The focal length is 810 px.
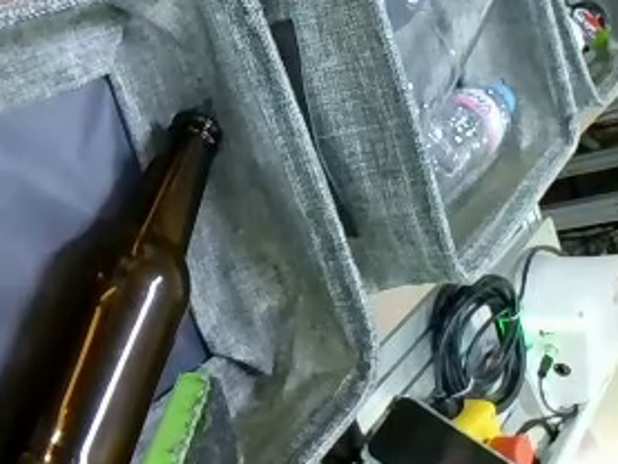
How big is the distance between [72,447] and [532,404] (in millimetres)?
743

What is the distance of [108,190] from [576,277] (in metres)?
0.71

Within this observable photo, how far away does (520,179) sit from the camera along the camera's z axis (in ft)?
1.89

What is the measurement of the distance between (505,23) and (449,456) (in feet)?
1.19

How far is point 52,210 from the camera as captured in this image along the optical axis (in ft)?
1.18

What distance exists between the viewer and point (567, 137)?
634mm

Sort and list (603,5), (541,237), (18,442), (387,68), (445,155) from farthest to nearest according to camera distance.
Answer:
(541,237) > (603,5) > (445,155) > (387,68) > (18,442)

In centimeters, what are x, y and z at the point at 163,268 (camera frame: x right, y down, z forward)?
(-6.3, 1.6, 34.7)

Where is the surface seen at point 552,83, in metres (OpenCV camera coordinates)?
(0.202, -0.121, 0.641)

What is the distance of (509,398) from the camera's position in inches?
35.24

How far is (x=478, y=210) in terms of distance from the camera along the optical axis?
0.55 m

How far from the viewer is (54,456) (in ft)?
1.02

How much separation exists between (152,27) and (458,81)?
34.5 cm

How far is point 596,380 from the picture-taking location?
38.55 inches

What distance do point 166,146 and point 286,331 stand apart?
11.5cm

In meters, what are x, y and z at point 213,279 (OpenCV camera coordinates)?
(-0.049, 0.025, 0.416)

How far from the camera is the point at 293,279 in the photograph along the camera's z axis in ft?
1.36

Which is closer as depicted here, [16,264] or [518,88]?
[16,264]

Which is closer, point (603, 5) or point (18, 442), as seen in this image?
point (18, 442)

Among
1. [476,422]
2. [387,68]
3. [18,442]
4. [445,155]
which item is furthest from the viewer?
[476,422]

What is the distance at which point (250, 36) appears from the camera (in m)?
0.36

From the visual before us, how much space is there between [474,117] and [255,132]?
307 millimetres

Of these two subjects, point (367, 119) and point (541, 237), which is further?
point (541, 237)
